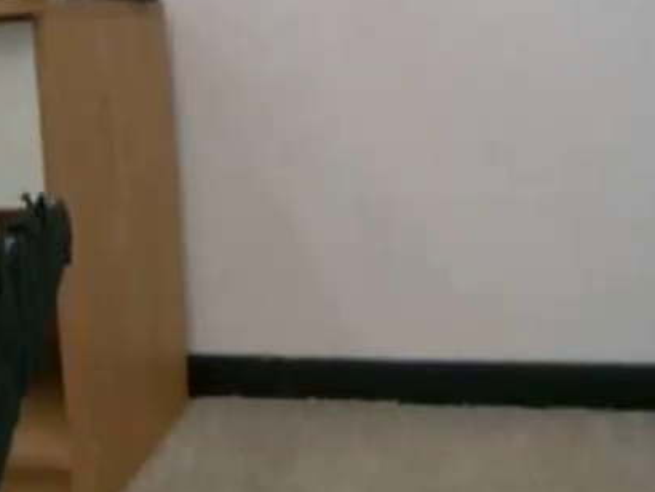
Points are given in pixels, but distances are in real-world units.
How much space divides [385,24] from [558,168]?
272 mm

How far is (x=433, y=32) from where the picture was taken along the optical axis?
1041mm

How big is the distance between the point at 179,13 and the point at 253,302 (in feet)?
1.09

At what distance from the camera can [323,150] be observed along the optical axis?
1096 millimetres

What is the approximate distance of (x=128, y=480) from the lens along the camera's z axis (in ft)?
3.15

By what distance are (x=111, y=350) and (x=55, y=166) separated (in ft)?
0.64

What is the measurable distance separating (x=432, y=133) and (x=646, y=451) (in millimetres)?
407

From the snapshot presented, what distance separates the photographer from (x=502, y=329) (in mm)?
1082

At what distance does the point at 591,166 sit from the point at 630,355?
200 millimetres

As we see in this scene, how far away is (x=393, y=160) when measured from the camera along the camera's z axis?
1.08 m

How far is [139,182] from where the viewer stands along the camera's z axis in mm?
1009

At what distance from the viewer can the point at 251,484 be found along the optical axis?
3.095 ft

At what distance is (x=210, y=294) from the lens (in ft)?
3.82

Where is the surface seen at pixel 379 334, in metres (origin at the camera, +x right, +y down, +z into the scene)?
(0.074, 0.095, 1.120)

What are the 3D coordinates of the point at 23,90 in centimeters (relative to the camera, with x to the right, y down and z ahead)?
(-31.6, -12.1, 80.2)

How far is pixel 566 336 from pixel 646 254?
132 millimetres

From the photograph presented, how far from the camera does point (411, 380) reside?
1112 mm

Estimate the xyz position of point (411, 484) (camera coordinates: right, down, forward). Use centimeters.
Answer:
(9.9, 21.2, 92.6)
